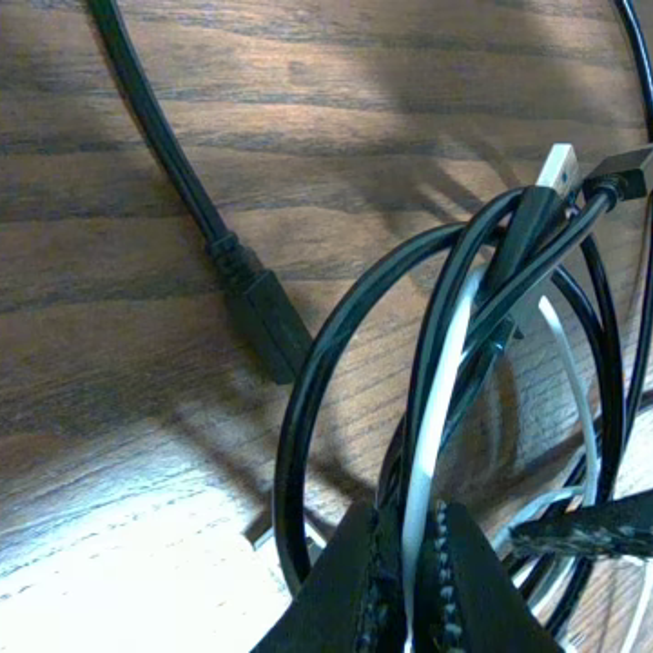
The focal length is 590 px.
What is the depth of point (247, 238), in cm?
11.7
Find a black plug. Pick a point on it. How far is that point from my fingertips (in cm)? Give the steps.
Where the fingertips would meet: at (406, 536), depth ≈ 9.5 cm
Black plug: at (265, 316), depth ≈ 11.7 cm
Forward = object depth − fingertip depth = 11.7 − 9.5 = 2.2 cm
Right of the fingertips ≈ -2.8 cm
Down from the fingertips ≈ -3.6 cm
Straight-line distance = √(forward² + right² + down²) = √(2.2² + (-2.8)² + (-3.6)²) = 5.1 cm
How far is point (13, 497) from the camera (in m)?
0.095
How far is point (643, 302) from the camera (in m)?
0.210
